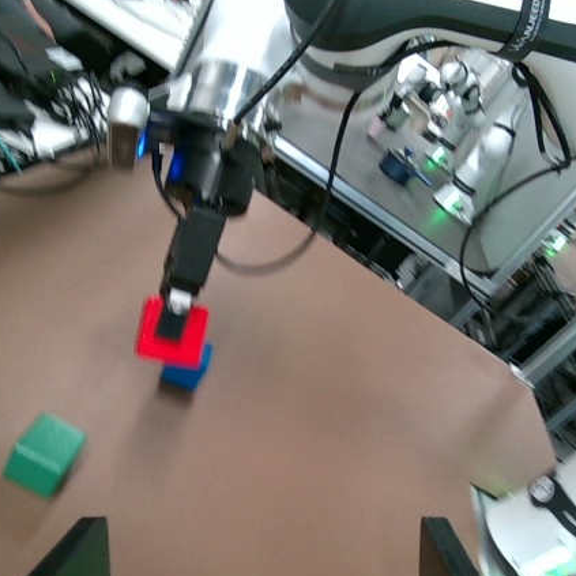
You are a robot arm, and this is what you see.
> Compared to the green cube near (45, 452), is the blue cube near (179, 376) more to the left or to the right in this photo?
right
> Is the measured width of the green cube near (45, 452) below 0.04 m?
no
